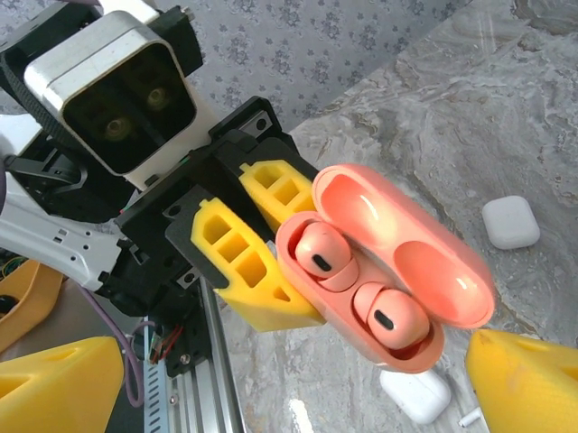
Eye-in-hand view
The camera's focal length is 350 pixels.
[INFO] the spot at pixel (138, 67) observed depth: 0.110 metres
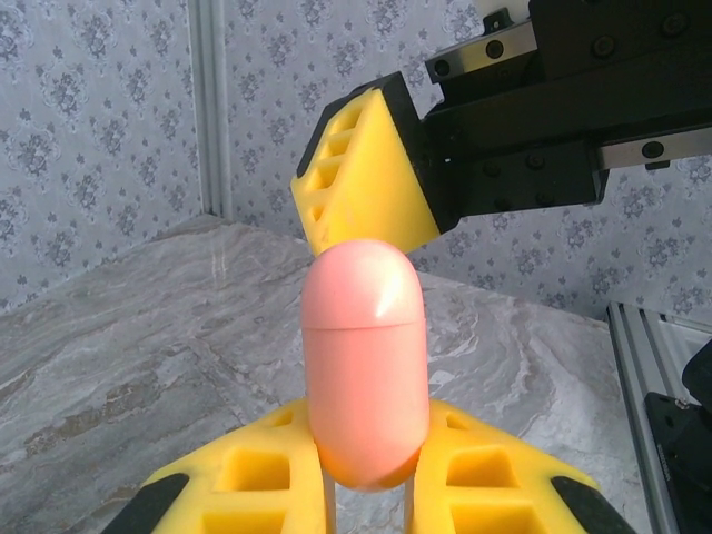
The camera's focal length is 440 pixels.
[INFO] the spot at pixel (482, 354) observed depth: 0.540 metres
